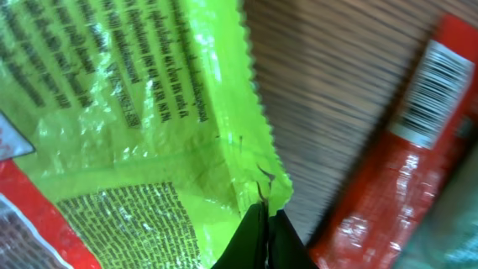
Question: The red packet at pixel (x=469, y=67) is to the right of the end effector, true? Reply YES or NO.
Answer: YES

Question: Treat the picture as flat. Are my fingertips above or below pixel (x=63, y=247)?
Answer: above

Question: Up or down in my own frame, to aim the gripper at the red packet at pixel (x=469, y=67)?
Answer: up

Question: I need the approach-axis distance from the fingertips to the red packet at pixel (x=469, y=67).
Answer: 19 mm

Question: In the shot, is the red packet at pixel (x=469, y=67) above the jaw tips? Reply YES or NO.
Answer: YES

